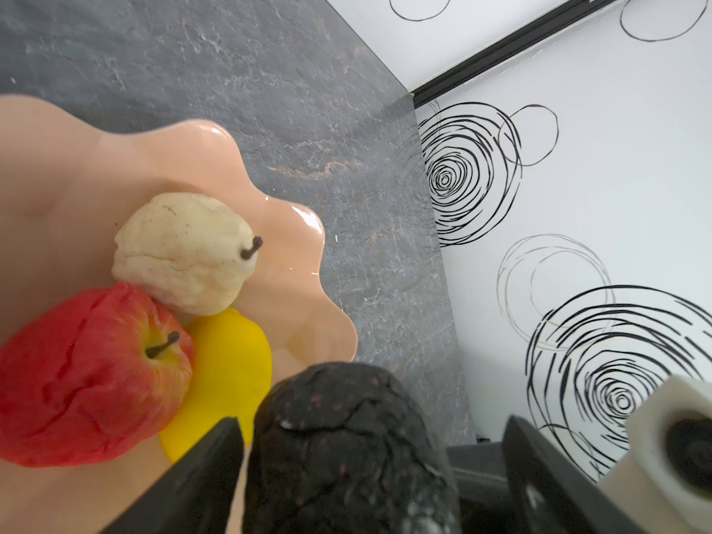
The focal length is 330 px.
1. An arm moving in from the image's right side grabs the first object it reaches horizontally. Which is it, the red apple or the dark avocado?
The dark avocado
2. Towing the red apple and the dark avocado away from the lens together, is the dark avocado the trailing one?
Yes
3. A box must be placed so both the red apple and the dark avocado are to its right in the image. Which one should it sit just beside, the dark avocado or the red apple?
The red apple
4. Tapping the peach fruit bowl seen at column 57, row 157 on its left edge sends it which way, toward the centre or away from the centre of the image?
Toward the centre
5. Would turning the camera to the right make the beige pear drift toward the edge of the frame?
Yes
6. If the photo were a map with north at the top, would the beige pear be north of the red apple?
Yes
